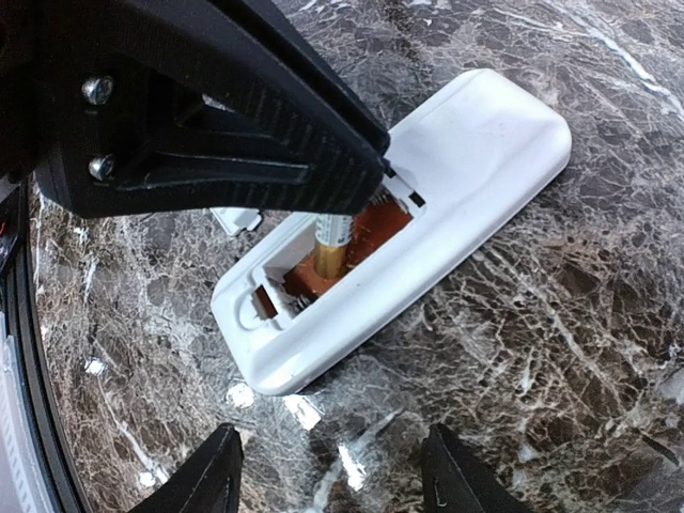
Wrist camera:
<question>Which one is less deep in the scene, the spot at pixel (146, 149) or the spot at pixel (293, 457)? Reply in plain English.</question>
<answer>I'd say the spot at pixel (146, 149).</answer>
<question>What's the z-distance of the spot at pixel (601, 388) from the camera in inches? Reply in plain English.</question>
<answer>3.2 inches.</answer>
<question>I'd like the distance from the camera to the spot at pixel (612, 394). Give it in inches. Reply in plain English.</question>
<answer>Looks like 3.1 inches.</answer>
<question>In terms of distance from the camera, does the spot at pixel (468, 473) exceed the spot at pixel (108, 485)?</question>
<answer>No</answer>
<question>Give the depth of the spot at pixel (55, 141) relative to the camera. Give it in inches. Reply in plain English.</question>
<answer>It's roughly 2.5 inches from the lens.</answer>
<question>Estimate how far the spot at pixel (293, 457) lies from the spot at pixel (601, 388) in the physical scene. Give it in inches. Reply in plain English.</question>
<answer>They're about 4.0 inches apart.</answer>
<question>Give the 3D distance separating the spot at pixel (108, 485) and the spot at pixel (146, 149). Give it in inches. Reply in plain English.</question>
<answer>About 7.0 inches.</answer>
